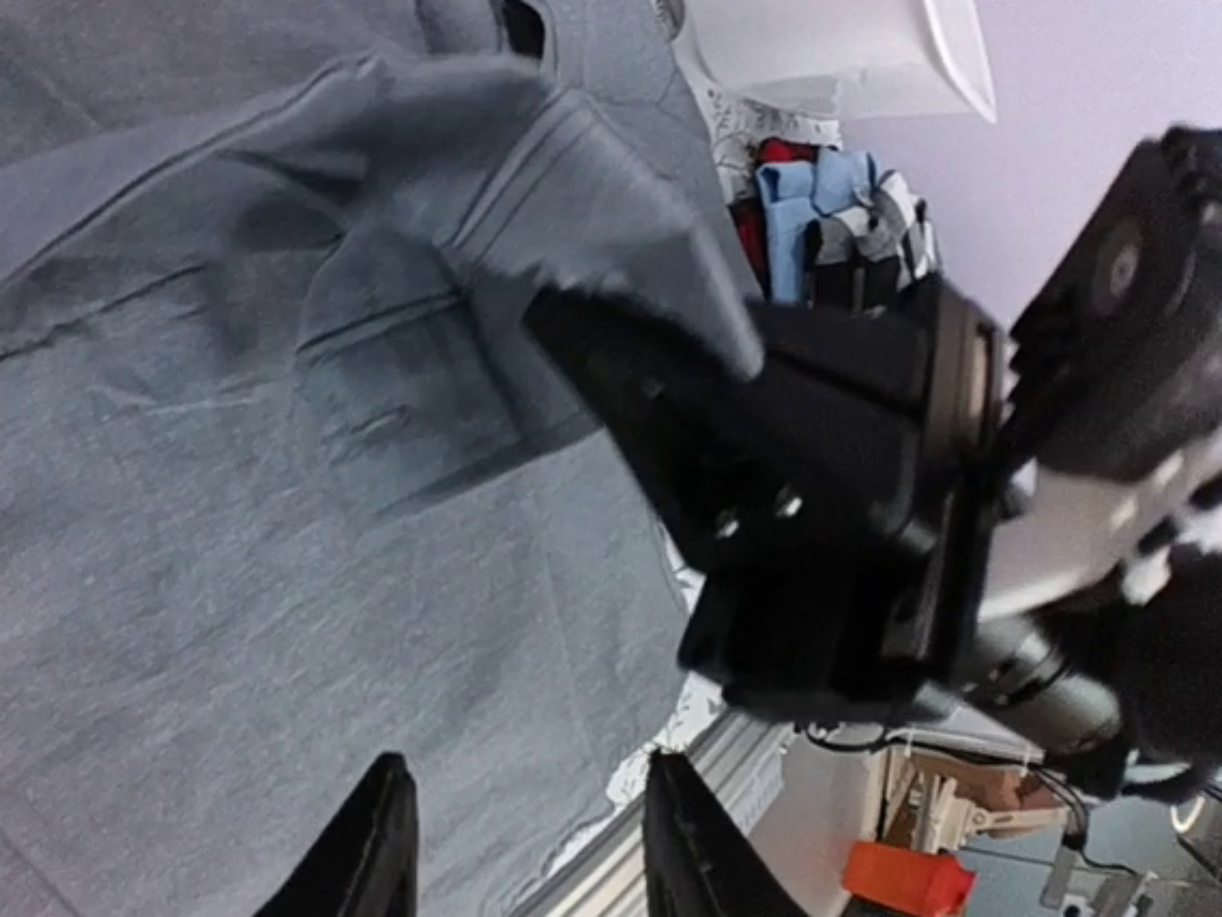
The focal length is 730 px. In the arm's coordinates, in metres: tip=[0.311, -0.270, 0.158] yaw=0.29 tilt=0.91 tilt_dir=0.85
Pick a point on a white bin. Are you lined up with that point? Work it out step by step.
White bin: pixel (823, 11)
Going straight down, the gripper lands at: (159, 580)
Gap right in the picture ≈ 0.286 m
Gap up in the picture ≈ 0.262 m
Picture right, in the arm's axes = (cos(yaw), sin(yaw)) = (cos(0.29), sin(0.29)) = (0.958, 0.286)
Picture up, in the arm's axes = (-sin(yaw), cos(yaw)) = (-0.286, 0.958)
Move = gap right * picture right + gap up * picture up = 0.286 * (0.958, 0.286) + 0.262 * (-0.286, 0.958) = (0.199, 0.333) m
New position = tip + move = (0.311, -0.270) + (0.199, 0.333) = (0.510, 0.063) m
Distance to move = sqrt(0.199^2 + 0.333^2) = 0.388 m
Lined up (within 0.02 m)? 0.388 >= 0.02, so no
